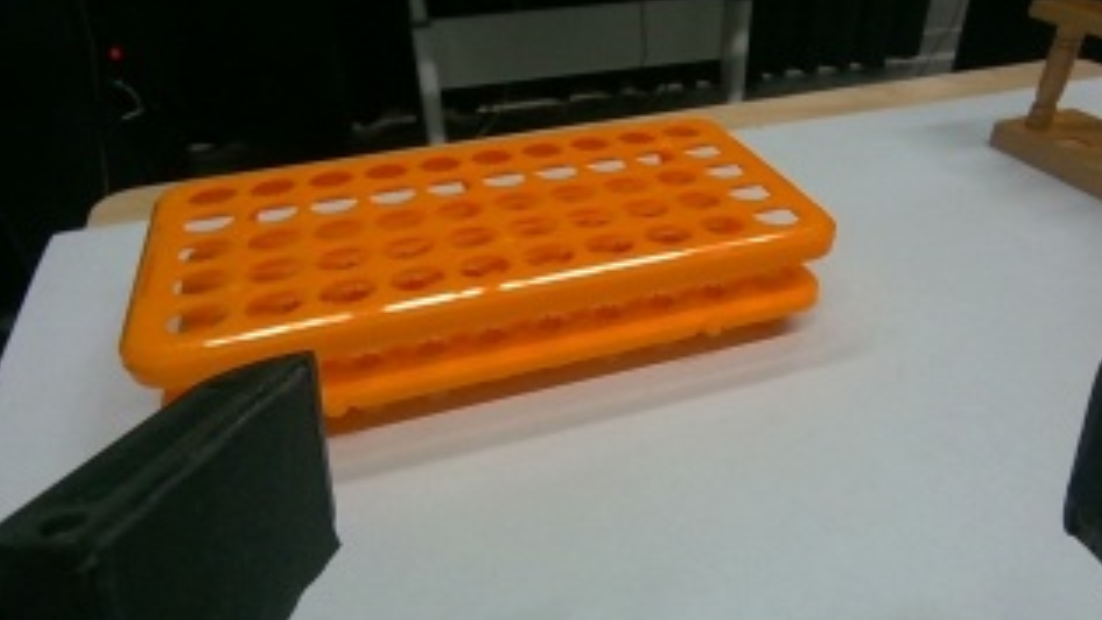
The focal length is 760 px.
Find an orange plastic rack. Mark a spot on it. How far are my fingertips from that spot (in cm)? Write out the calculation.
Where the fingertips would meet: at (691, 405), depth: about 11.4 cm
Orange plastic rack: at (460, 264), depth: about 26.2 cm
Forward = object depth - fingertip depth = 26.2 - 11.4 = 14.8 cm
Right of the fingertips: about -6.7 cm
Down from the fingertips: about -3.9 cm
Straight-line distance = sqrt(forward^2 + right^2 + down^2) = sqrt(14.8^2 + (-6.7)^2 + (-3.9)^2) = 16.7 cm
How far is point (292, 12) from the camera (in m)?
1.475
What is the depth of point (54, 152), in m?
1.165
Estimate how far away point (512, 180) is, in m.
0.320
